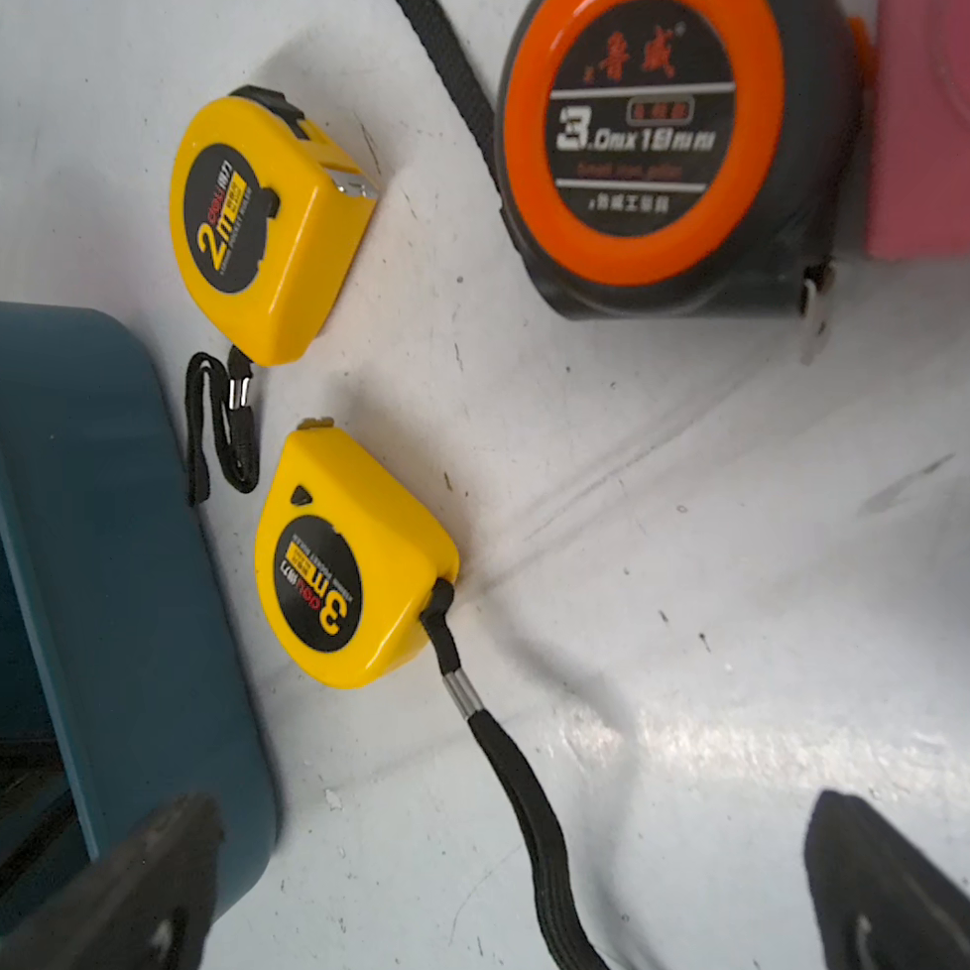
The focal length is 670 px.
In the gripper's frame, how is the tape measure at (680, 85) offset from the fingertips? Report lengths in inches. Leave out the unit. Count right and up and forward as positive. 1, 4, 2
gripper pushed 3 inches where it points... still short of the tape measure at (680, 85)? no
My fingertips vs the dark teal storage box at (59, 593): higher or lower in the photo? lower
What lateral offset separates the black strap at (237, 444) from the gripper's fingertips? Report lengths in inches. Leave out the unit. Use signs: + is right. -4
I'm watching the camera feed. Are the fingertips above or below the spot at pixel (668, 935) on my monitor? above
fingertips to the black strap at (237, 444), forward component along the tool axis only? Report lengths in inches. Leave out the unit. 5
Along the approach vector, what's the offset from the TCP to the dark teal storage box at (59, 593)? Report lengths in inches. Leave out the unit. 4
